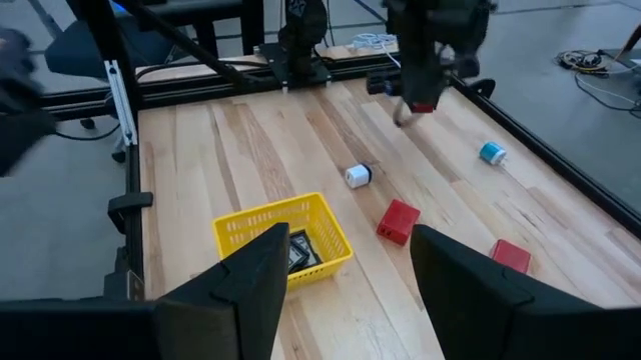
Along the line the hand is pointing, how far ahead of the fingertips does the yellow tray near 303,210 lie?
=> Roughly 0.33 metres.
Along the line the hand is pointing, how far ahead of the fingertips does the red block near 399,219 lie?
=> Roughly 0.33 metres.
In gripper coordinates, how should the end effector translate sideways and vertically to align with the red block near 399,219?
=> Right: 0.10 metres; down: 0.16 metres.
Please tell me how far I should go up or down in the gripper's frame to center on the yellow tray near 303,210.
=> Down: 0.15 metres.
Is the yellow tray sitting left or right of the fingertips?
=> Left.
